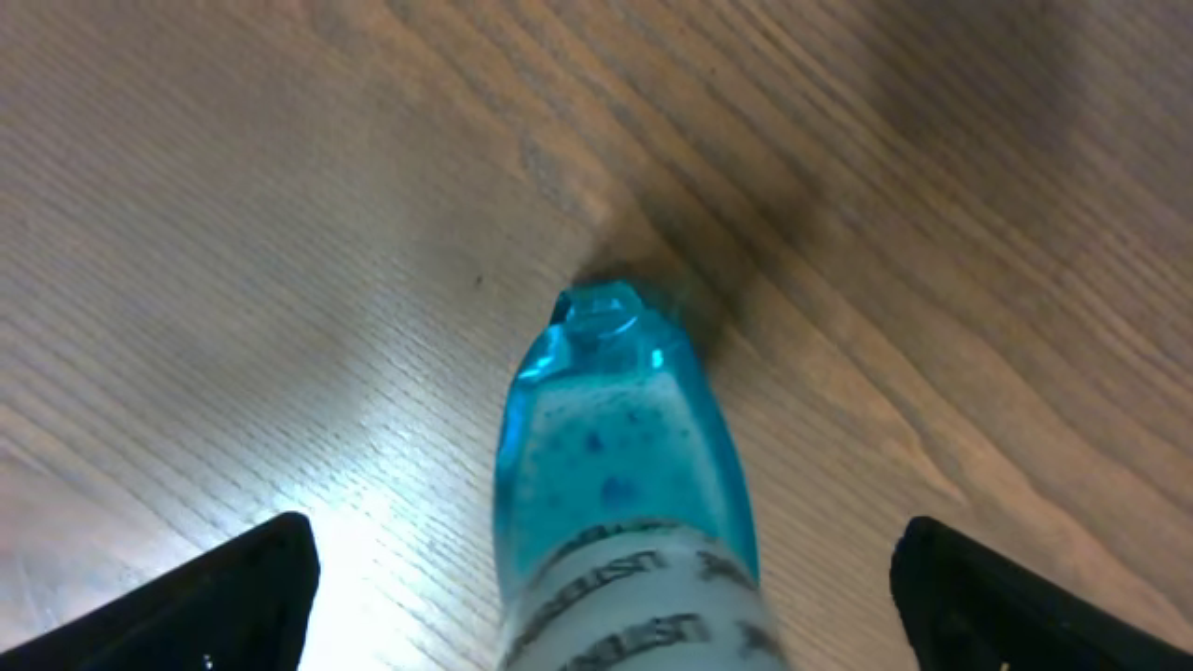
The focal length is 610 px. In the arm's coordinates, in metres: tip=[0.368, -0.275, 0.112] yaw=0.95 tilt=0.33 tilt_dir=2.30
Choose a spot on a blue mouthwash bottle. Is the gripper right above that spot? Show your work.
Blue mouthwash bottle: pixel (625, 465)
Spot straight below the gripper: (582, 452)
Error right in the image ~ 0.010 m
Error up in the image ~ -0.002 m
Image right, in the arm's axes = (cos(yaw), sin(yaw)) = (cos(0.95), sin(0.95)) = (0.582, 0.813)
Image up, in the arm's axes = (-sin(yaw), cos(yaw)) = (-0.813, 0.582)
Move = error right * image right + error up * image up = 0.010 * (0.582, 0.813) + (-0.002) * (-0.813, 0.582) = (0.007, 0.007) m
Target = tip + move = (0.368, -0.275) + (0.007, 0.007) = (0.375, -0.268) m
Distance to move = sqrt(0.007**2 + 0.007**2) = 0.010 m
Lined up (within 0.02 m)? 0.010 < 0.02, so yes
